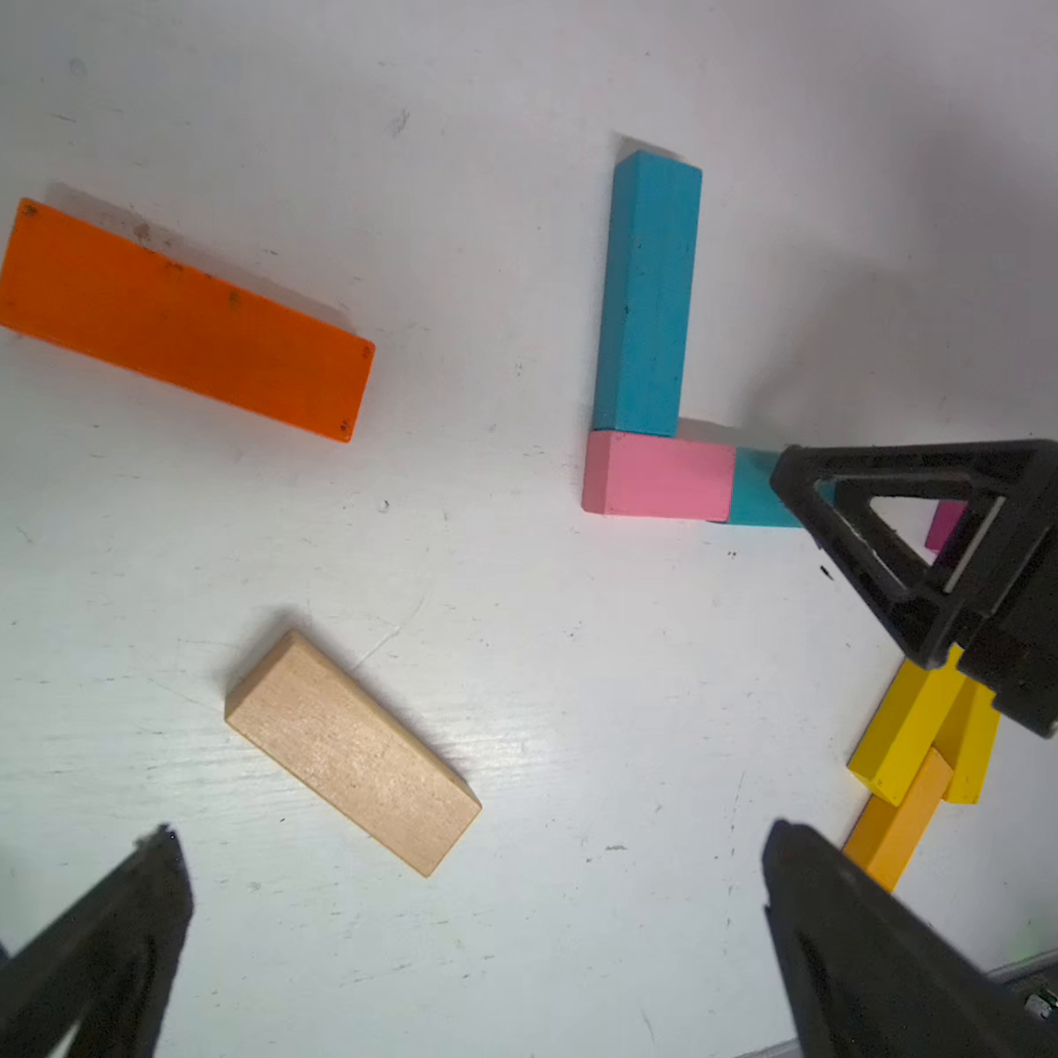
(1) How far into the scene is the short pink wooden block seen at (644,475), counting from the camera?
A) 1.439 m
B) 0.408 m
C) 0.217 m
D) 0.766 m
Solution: C
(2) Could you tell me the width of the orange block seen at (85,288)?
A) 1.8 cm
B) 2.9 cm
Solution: B
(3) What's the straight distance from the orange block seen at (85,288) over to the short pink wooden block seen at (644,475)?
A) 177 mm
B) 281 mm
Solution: A
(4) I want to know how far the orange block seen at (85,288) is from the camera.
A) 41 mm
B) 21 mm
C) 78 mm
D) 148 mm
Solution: D
